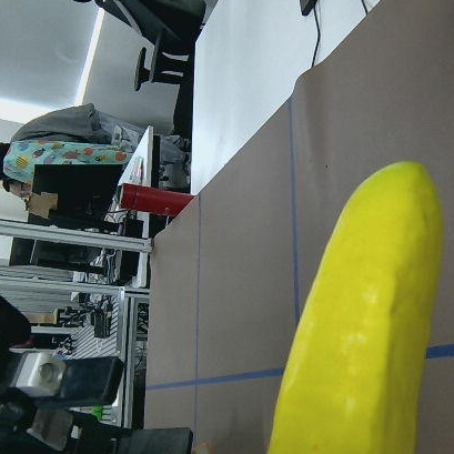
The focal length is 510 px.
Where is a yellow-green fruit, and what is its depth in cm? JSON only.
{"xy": [341, 447], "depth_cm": 12.2}
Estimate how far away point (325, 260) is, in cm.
15.6
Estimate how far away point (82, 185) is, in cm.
208.5
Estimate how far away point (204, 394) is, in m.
0.958
